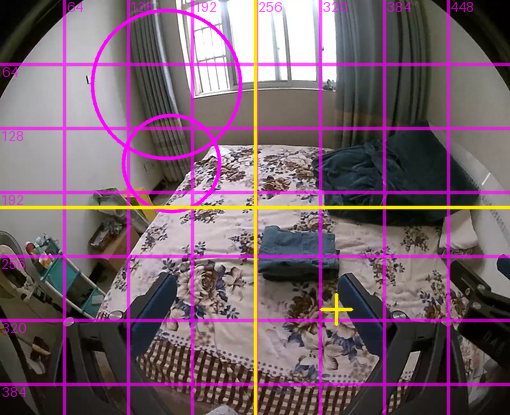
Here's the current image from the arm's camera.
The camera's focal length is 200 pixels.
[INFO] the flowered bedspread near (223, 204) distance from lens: 105.7 cm
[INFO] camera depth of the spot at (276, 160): 138.0 cm
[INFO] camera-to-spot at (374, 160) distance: 95.2 cm
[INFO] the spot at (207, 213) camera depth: 102.0 cm
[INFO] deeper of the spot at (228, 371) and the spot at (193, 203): the spot at (193, 203)
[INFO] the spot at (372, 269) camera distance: 68.7 cm
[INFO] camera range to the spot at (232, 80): 151.5 cm
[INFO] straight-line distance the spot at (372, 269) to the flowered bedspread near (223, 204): 81.0 cm
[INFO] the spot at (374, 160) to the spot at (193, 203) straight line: 110.1 cm
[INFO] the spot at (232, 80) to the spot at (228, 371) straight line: 207.0 cm
